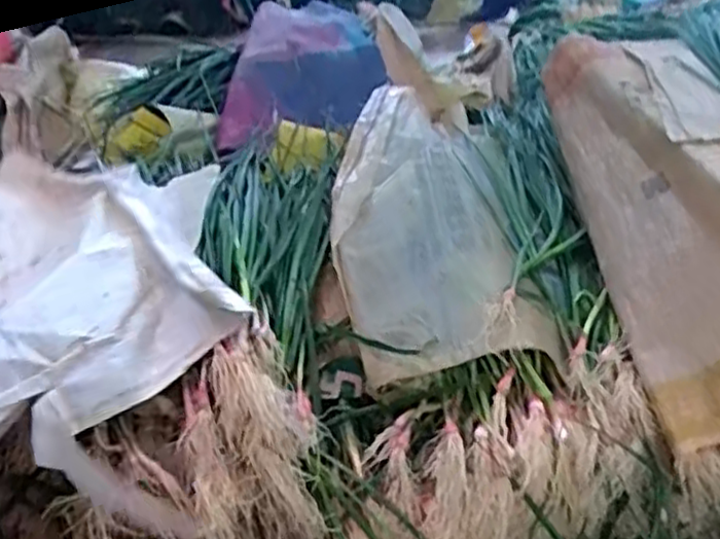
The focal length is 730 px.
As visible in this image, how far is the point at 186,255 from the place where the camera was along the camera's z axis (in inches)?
31.65

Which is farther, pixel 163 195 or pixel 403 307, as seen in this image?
pixel 163 195

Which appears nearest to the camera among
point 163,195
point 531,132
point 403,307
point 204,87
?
point 403,307

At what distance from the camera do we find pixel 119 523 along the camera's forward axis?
680 mm

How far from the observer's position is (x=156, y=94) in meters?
1.245

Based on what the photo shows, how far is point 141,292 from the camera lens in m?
0.767

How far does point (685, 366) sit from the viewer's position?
0.701m

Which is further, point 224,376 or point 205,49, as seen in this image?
point 205,49

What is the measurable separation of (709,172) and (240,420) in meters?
0.507

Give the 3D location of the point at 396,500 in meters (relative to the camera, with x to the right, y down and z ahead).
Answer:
(0.034, 0.218, 0.692)

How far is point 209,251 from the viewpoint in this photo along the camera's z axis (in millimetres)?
820

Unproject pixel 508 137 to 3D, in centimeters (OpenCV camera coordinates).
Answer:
(22.2, -19.7, 109.6)

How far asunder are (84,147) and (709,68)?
0.978m

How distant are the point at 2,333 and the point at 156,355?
5.52 inches

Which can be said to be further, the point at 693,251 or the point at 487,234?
the point at 487,234

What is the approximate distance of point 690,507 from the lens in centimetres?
83.4

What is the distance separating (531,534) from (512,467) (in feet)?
0.308

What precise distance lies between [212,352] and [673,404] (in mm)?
444

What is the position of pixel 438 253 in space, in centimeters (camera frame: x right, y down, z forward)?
(8.5, -1.7, 79.2)

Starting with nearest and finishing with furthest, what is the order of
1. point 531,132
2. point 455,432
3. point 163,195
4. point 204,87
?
point 455,432 < point 163,195 < point 531,132 < point 204,87

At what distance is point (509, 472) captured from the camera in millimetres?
664

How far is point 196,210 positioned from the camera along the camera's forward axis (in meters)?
0.899

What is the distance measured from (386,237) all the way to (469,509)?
30.9 centimetres
